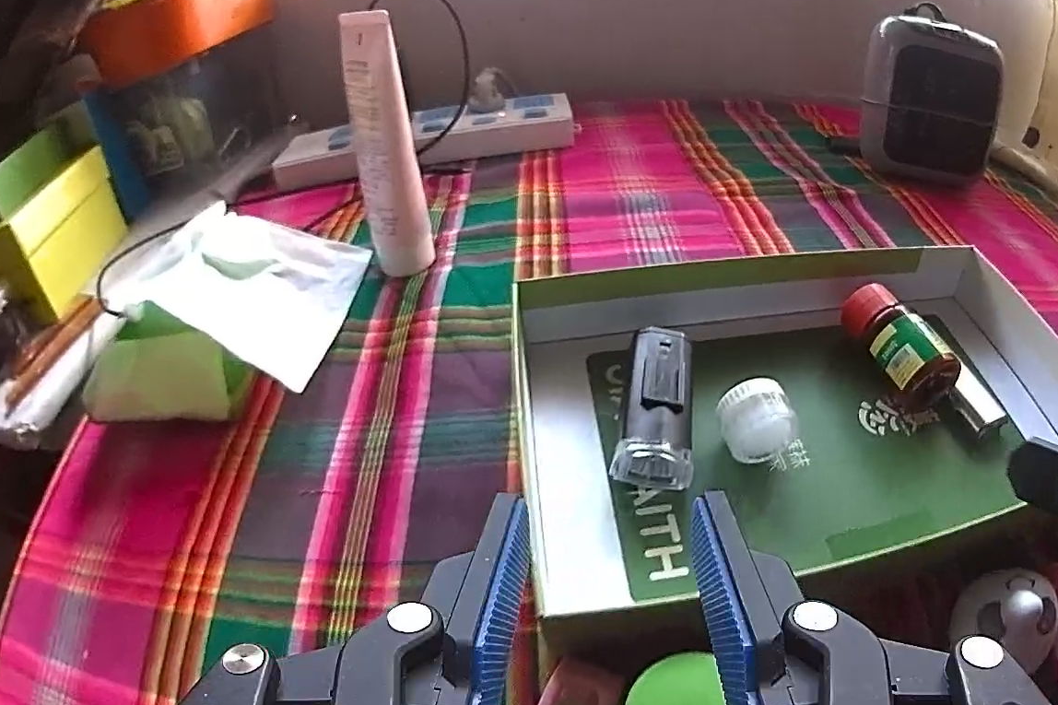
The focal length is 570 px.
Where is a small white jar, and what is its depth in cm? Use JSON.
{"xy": [754, 422], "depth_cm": 18.9}
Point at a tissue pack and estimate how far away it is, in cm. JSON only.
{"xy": [173, 345], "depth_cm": 19.4}
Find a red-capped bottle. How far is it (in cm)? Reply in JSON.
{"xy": [902, 345], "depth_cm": 21.1}
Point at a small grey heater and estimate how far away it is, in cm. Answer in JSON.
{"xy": [930, 100], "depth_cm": 34.7}
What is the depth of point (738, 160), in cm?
41.4
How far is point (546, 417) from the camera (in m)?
0.224
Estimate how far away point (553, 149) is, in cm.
43.0
